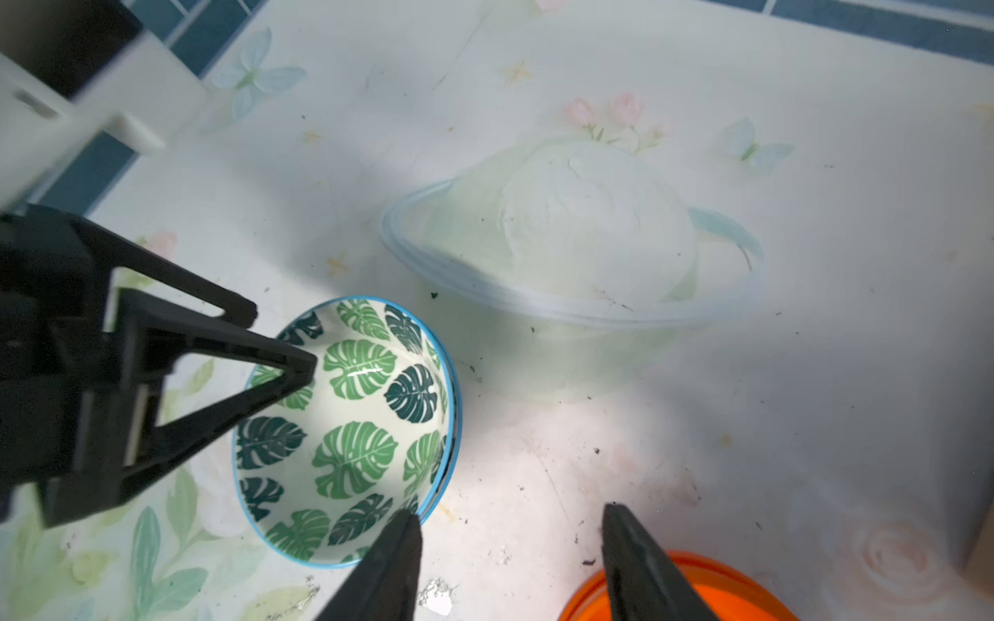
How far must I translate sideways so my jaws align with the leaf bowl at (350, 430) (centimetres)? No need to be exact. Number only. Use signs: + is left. +9
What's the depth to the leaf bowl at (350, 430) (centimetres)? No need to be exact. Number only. 22
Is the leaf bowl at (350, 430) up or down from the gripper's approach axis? down
